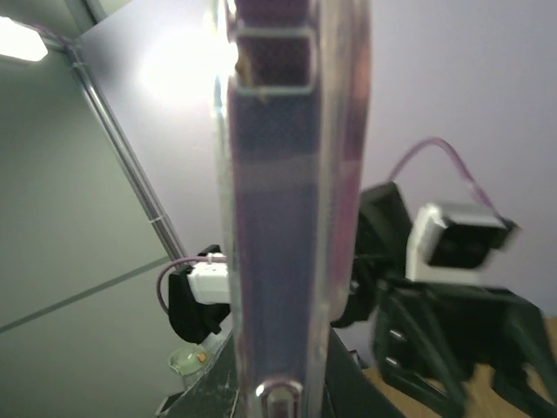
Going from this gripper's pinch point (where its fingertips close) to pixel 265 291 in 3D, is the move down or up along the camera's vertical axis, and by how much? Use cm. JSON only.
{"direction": "up", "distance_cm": 2.1}

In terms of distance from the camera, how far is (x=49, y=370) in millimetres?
1030

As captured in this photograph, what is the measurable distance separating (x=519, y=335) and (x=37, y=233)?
1.054 m

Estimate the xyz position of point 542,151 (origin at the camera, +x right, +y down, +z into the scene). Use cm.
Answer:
(50.8, -11.3, 65.1)

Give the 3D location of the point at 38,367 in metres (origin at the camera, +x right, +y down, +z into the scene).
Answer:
(-0.739, 0.483, 1.032)

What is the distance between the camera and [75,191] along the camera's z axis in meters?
0.849

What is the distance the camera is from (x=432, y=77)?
650 millimetres

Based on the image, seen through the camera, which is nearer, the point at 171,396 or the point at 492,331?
the point at 492,331

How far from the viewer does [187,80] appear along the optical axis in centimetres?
72.5

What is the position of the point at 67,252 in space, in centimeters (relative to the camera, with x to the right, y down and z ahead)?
(-57.0, 11.2, 90.6)

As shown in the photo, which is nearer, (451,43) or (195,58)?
(451,43)

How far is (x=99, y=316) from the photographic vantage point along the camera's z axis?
3.131 ft

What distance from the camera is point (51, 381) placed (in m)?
1.040

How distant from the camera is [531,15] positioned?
600mm

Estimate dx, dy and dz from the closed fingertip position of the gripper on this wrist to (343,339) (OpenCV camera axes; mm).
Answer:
(154, 281, 733)

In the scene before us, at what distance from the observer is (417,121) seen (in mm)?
673

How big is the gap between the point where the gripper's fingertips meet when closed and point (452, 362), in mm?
137

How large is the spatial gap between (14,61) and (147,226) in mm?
426

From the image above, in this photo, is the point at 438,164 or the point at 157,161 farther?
the point at 157,161

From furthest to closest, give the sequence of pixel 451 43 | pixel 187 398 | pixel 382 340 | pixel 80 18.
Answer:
1. pixel 80 18
2. pixel 451 43
3. pixel 382 340
4. pixel 187 398

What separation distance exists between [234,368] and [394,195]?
0.280 m

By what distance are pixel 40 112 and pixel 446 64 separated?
90.3cm

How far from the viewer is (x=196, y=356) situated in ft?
2.628

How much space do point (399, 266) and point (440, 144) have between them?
1.504 ft

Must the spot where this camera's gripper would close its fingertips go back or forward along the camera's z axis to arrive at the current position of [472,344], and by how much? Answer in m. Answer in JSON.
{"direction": "forward", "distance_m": 0.145}

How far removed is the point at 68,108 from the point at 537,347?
93.4 centimetres

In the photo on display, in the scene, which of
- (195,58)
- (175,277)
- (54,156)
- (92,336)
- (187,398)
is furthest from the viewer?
(92,336)
